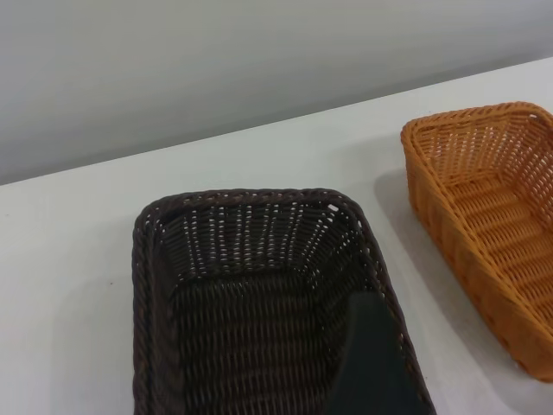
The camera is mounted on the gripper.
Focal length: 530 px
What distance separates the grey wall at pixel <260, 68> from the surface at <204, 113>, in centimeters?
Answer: 9.7
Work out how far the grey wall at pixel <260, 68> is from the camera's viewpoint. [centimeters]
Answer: 69.9
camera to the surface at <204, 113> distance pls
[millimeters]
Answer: 720
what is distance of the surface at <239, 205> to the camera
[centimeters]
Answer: 47.0
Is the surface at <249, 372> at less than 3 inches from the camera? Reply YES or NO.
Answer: NO
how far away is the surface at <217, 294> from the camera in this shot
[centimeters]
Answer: 51.1
